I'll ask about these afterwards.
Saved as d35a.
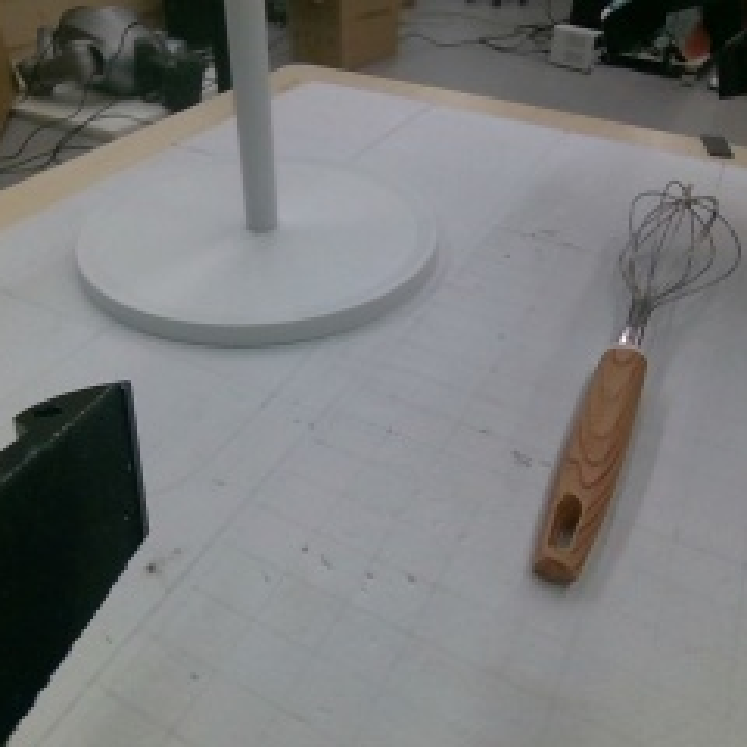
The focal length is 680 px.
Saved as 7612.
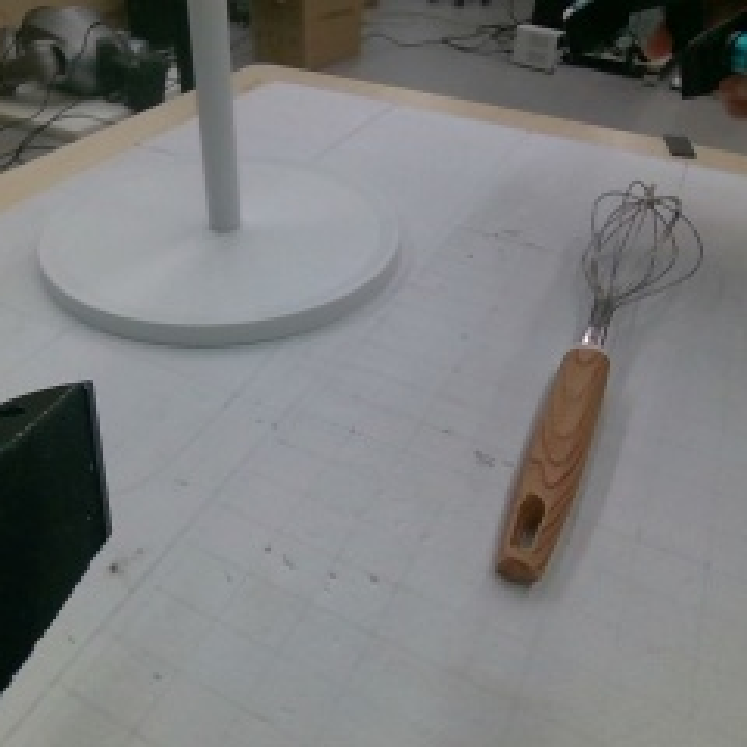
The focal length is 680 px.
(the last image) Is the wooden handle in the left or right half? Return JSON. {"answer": "right"}
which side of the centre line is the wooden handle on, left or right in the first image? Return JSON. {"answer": "right"}
